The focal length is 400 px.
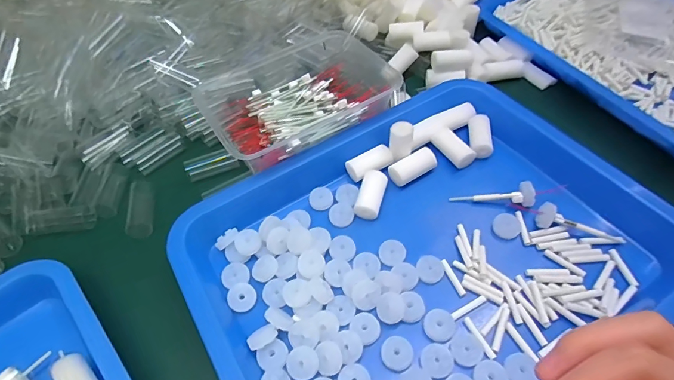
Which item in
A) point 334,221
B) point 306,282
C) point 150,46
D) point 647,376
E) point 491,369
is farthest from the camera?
point 150,46

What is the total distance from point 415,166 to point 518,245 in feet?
0.342

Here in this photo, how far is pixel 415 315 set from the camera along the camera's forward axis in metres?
0.286

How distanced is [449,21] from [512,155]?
0.185m

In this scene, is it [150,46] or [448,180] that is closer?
[448,180]

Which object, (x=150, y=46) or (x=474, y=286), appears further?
(x=150, y=46)

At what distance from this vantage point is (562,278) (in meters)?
0.294

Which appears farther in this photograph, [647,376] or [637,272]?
[637,272]

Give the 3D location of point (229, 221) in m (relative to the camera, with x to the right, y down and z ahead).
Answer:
(-0.091, 0.027, 0.339)

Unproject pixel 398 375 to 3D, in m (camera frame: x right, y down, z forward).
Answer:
(0.040, 0.121, 0.263)

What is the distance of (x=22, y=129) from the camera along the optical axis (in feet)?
1.301

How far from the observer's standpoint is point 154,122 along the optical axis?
41.1 cm

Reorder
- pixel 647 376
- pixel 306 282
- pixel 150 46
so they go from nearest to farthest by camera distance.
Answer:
pixel 647 376 < pixel 306 282 < pixel 150 46

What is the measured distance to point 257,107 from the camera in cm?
40.1

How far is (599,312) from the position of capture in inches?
10.84

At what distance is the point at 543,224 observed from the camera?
318 mm

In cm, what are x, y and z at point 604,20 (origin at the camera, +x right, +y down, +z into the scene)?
(30.9, -19.5, 46.4)

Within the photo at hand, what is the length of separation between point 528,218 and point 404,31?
0.823 ft

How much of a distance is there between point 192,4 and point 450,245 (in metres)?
0.437

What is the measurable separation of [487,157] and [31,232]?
41.0 centimetres

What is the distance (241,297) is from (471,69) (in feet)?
1.080

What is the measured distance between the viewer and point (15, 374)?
0.267m

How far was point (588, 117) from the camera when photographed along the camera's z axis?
42.6 cm
